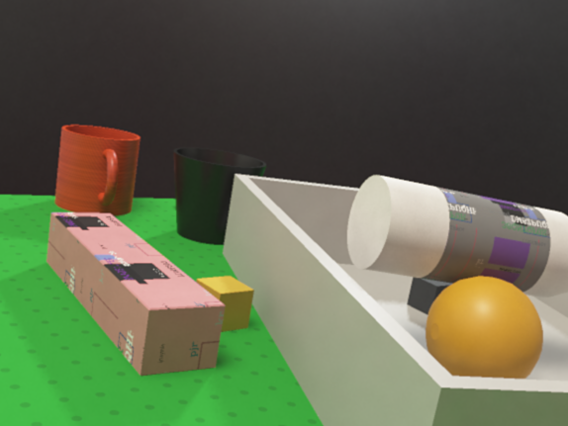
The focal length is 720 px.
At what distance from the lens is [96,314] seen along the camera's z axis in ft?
1.501

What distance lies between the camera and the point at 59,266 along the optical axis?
1.720 feet

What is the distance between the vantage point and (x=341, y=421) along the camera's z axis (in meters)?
0.357

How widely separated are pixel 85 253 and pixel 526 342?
28.3 centimetres

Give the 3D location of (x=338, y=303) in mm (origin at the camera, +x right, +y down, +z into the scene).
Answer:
(29, 48, 376)

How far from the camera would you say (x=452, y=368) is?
0.426 metres

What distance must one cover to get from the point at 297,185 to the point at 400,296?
0.442 ft

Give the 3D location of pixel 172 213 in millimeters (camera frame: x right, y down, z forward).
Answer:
(-120, 1, 773)

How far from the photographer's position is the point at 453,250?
1.452 ft

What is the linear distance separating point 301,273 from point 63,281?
187 mm

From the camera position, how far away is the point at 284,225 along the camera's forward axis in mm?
483

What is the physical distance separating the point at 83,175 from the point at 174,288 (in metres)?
0.316

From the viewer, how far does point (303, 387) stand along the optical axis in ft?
1.362

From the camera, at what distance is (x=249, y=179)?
630 millimetres

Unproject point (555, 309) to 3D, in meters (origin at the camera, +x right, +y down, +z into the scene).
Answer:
(0.245, 0.088, 0.653)

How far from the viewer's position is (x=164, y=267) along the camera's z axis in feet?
1.515
